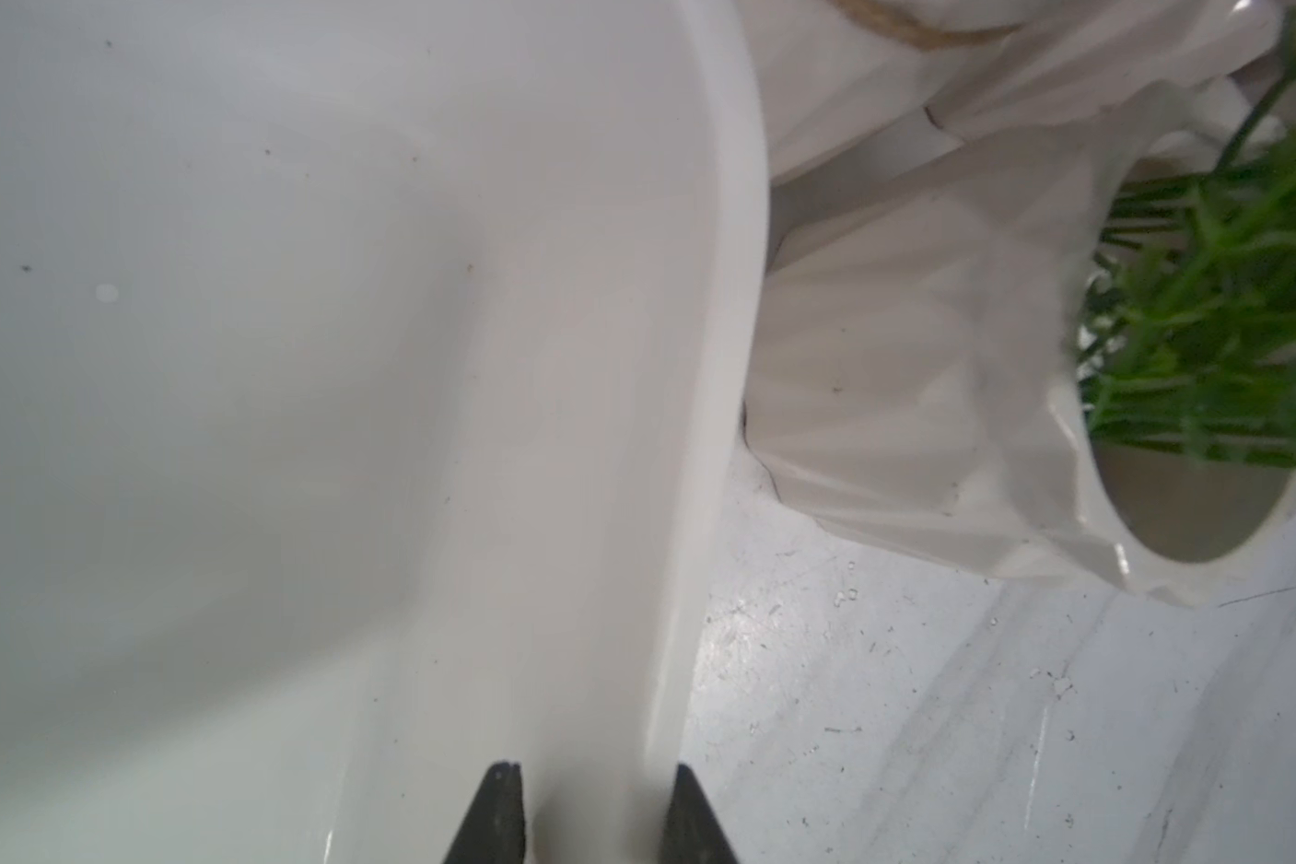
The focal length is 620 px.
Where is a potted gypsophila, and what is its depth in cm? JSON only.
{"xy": [1065, 356], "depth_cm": 9.6}
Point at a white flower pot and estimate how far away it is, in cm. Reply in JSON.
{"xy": [917, 428], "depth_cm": 12.0}
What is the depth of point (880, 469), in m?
0.13
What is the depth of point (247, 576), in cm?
12.0
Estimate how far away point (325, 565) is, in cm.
12.5
